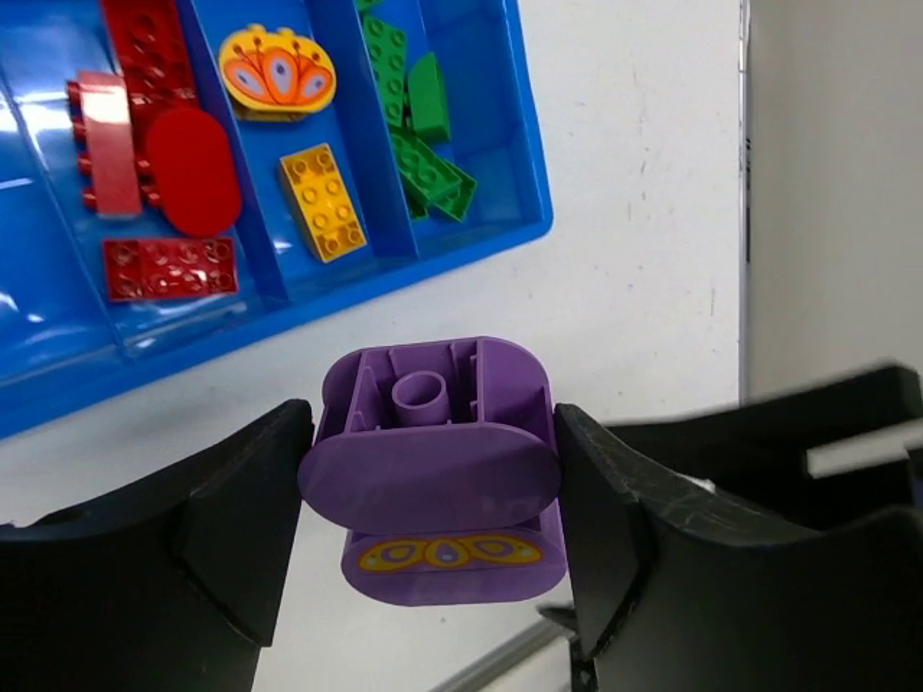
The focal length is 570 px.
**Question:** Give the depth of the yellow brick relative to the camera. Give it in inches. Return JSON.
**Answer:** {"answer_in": 13.1}

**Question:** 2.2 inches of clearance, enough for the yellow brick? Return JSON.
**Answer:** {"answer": true}

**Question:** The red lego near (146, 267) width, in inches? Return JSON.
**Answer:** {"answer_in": 1.2}

